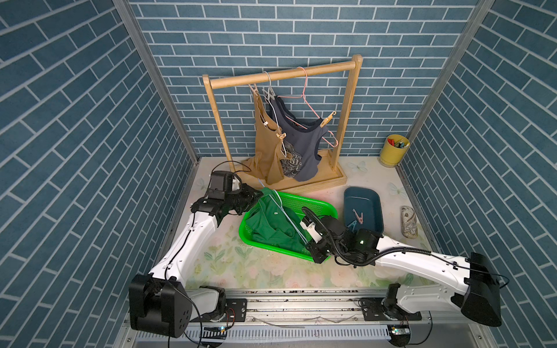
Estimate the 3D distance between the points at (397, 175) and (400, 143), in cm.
17.3
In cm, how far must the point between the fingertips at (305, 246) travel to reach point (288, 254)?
7.3
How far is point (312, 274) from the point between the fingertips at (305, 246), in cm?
15.2
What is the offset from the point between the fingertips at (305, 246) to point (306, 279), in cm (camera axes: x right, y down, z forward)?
1.1, 14.6, 5.6
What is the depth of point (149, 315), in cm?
41.2
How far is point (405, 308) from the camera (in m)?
0.621
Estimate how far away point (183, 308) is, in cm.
42.2
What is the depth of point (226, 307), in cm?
74.2
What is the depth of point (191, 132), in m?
1.121
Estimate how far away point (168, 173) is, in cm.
99.8
